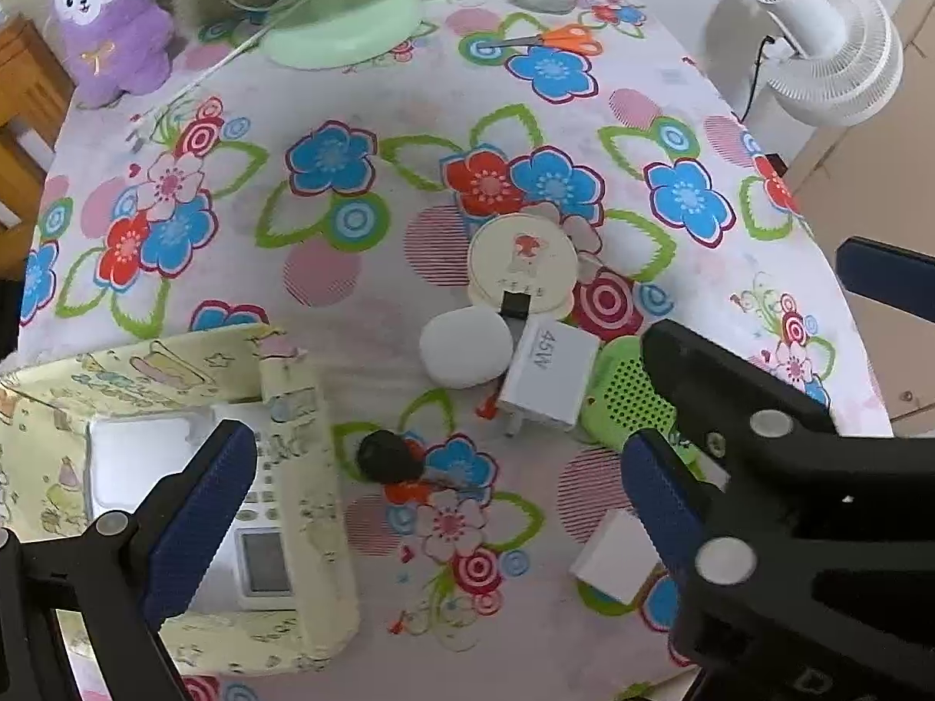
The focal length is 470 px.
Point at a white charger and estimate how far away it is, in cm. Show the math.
Position in the image: (546, 373)
Endpoints: (532, 422), (567, 324)
Span in the image = √((567 - 532)² + (422 - 324)²) = 104 px
Real span ≈ 6.0 cm
Distance = focal length · real span / span in the image = 470 · 6.0 / 104 = 27.1 cm
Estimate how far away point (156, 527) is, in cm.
6.8
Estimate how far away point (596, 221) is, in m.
0.33
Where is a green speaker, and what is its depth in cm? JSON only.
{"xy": [631, 396], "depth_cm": 27.2}
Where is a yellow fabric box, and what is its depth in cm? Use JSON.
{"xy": [285, 396], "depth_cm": 19.1}
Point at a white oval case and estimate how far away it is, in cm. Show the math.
Position in the image: (466, 346)
Endpoints: (420, 361), (510, 334)
Span in the image = √((510 - 420)² + (361 - 334)²) = 94 px
Real span ≈ 5.6 cm
Distance = focal length · real span / span in the image = 470 · 5.6 / 94 = 28.0 cm
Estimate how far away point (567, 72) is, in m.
0.40
